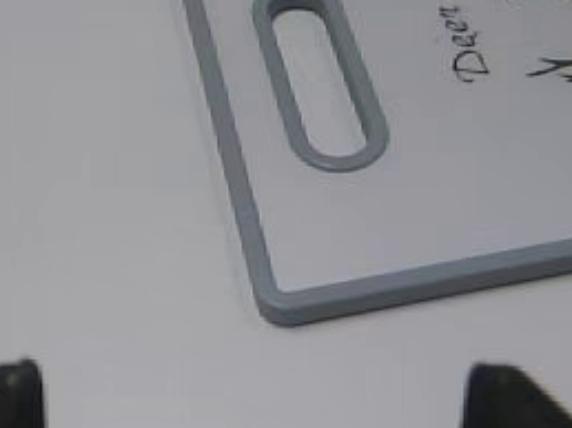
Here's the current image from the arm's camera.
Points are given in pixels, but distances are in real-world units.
how far is it pixel <32, 3> to pixel <528, 236>
Tell me briefly. Best guess: 24.6 cm.
how far is it pixel <457, 109> to pixel <129, 60>
Tell me briefly. Best guess: 14.2 cm.
how far is it pixel <205, 411> to pixel <83, 1>
Tell me briefly. Best guess: 21.4 cm.
does pixel <205, 411> sit closer to the lens than pixel <129, 60> does
Reply YES or NO. YES
Can you tell how far pixel <528, 236> is from the camera? Tell me briefly. Estimated at 40.4 cm.
